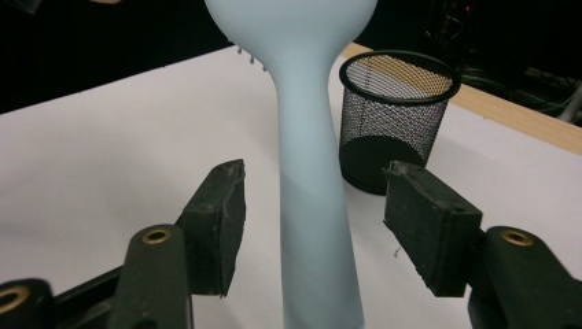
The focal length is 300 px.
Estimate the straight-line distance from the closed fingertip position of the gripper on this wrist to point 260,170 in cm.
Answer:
18.8

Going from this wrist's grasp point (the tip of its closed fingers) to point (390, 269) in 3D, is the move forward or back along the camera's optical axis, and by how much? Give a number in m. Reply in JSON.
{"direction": "forward", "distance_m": 0.101}

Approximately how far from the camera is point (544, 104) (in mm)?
1422

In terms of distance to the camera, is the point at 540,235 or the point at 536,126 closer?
the point at 540,235

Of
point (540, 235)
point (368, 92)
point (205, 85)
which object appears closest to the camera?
point (368, 92)

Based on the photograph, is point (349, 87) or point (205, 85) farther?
point (205, 85)

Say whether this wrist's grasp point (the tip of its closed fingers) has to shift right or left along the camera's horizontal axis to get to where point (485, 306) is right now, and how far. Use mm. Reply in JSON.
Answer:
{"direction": "right", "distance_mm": 35}

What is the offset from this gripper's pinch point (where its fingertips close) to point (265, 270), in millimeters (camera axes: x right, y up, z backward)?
(-27, -71, -105)

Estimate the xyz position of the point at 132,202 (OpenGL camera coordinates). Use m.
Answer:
(-0.145, -0.035, -0.272)

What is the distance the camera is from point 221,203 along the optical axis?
74 mm

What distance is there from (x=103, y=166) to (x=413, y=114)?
302 mm

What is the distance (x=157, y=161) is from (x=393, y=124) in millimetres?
237

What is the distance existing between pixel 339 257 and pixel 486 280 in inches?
1.48

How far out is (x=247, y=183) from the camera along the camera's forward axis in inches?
11.20

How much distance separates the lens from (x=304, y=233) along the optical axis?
3.56 inches

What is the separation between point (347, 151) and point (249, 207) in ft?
0.327

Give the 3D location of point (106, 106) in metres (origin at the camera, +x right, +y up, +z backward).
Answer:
(-0.249, 0.078, -0.401)

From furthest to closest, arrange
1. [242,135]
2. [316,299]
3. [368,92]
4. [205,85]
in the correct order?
[205,85]
[242,135]
[368,92]
[316,299]

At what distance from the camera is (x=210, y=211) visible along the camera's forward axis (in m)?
0.070

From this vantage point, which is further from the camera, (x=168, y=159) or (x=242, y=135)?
(x=242, y=135)

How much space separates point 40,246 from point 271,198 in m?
0.192

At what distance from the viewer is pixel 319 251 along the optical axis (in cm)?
8.9

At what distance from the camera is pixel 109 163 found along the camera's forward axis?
31.4cm

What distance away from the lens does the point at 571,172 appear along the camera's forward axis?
0.907 feet

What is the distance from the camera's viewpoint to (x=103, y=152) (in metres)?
0.327

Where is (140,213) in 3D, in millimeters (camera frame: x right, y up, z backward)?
(-132, -44, -262)

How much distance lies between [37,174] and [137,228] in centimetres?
14.9
